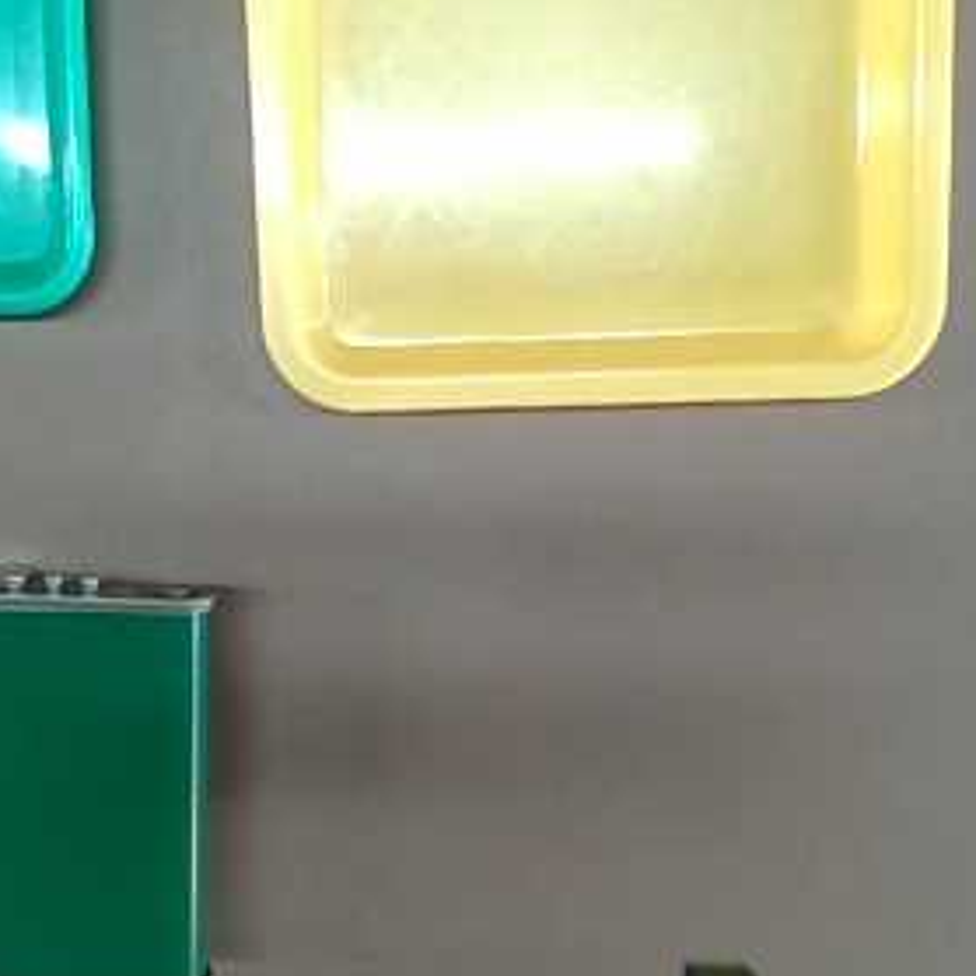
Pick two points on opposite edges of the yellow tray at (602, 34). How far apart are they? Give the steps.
True span ≈ 26.5 cm
Opposite edges: (250, 34), (949, 34)
Span in pixels = 949 - 250 = 699 px
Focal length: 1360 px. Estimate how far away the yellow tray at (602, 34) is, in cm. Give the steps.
Depth = focal length * true span / span in pixels = 1360 * 26.5 / 699 = 51.6 cm
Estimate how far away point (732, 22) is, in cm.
53.0
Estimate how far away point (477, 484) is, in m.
0.561
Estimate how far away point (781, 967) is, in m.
0.589
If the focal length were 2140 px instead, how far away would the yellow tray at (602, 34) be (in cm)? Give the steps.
Depth = focal length * true span / span in pixels = 2140 * 26.5 / 699 = 81.1 cm
